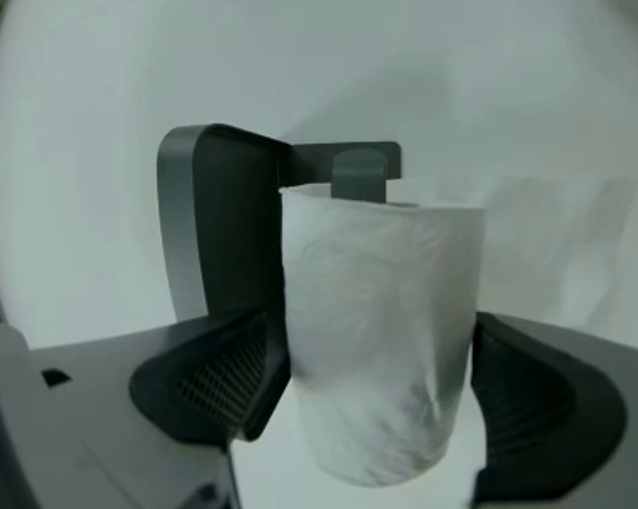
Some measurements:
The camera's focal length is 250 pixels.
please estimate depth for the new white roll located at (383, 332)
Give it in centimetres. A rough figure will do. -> About 6 centimetres.
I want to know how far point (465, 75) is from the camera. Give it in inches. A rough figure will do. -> About 5 inches.
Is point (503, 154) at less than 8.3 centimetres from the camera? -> Nope.
